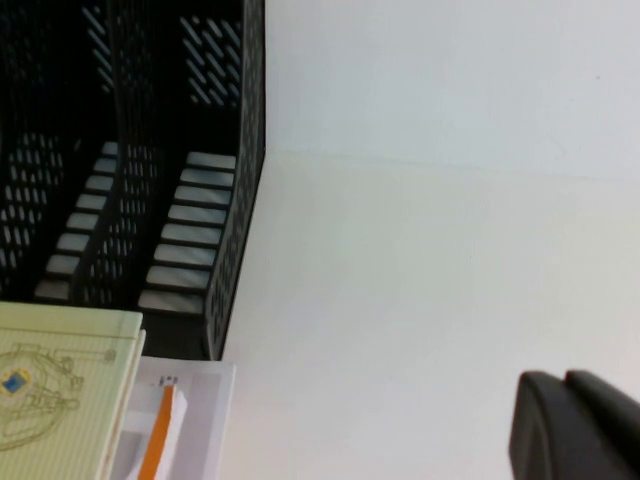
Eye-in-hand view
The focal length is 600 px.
depth of the spot at (574, 350) (centimeters) = 47.2
the spot at (227, 235) distance from viewpoint (centimeters) = 40.6
the spot at (78, 304) or the spot at (144, 157) farther away = spot at (144, 157)
